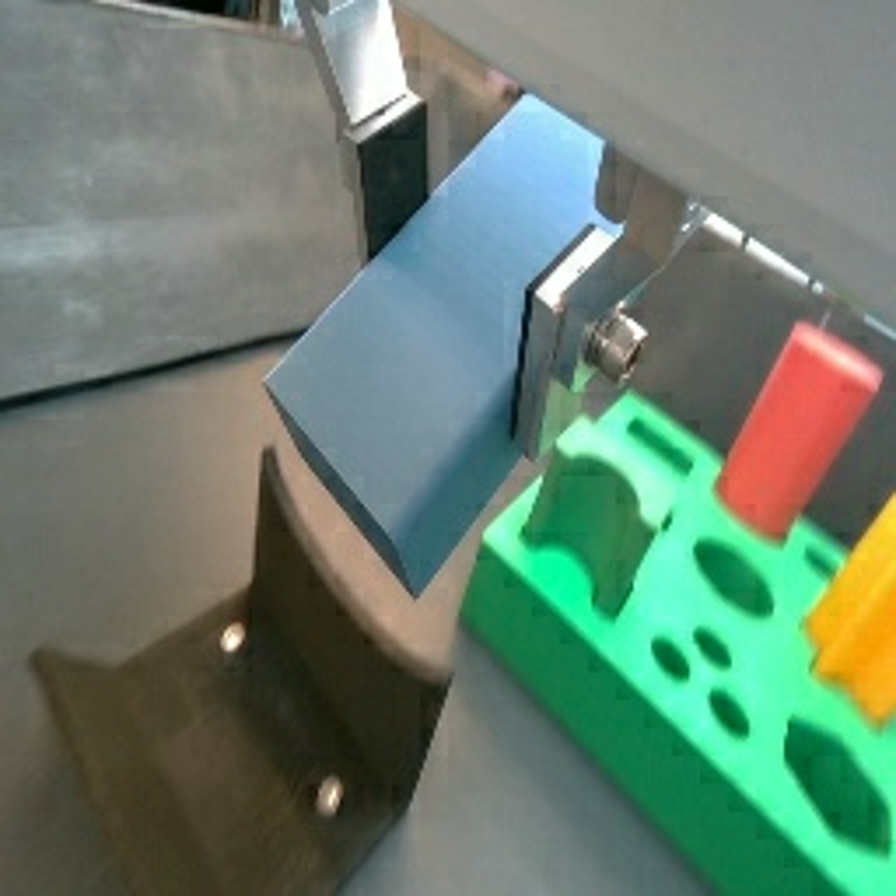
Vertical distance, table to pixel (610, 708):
30 mm.
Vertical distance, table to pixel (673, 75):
236 mm.
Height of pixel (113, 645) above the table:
0 mm.
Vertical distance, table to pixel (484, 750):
0 mm.
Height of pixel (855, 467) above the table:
65 mm.
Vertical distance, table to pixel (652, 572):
49 mm.
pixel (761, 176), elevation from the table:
232 mm.
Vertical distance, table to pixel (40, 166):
82 mm.
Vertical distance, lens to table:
238 mm.
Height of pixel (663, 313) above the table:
74 mm.
